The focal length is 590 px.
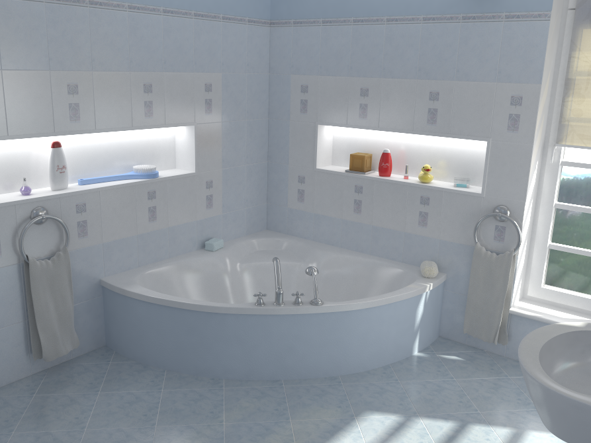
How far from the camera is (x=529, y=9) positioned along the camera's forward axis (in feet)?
10.6

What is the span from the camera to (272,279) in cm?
421

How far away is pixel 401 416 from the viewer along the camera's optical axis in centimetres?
301

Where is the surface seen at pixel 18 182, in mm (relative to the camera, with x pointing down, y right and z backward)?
(-218, -1533, -3241)

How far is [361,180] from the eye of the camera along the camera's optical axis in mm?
4102

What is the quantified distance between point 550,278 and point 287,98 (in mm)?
2193

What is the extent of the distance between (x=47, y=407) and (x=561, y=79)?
3327 millimetres

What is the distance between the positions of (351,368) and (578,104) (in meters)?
1.98

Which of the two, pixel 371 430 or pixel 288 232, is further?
pixel 288 232

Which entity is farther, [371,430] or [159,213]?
[159,213]

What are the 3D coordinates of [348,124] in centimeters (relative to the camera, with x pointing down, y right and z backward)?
(-67, 37, -408)

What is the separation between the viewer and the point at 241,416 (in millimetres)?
2970

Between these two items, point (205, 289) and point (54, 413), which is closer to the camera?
point (54, 413)

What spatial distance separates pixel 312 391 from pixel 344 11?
2460 millimetres

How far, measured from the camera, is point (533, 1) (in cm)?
321

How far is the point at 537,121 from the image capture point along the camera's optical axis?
332 centimetres

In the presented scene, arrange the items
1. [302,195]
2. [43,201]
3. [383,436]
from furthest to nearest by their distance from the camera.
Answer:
[302,195]
[43,201]
[383,436]

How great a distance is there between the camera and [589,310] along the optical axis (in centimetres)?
350

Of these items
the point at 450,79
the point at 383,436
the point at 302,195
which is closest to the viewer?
the point at 383,436

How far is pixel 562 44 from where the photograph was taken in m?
3.35

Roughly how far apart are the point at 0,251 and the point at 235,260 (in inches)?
62.7

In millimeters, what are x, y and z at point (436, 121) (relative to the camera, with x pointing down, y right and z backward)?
(-627, 881, -3680)
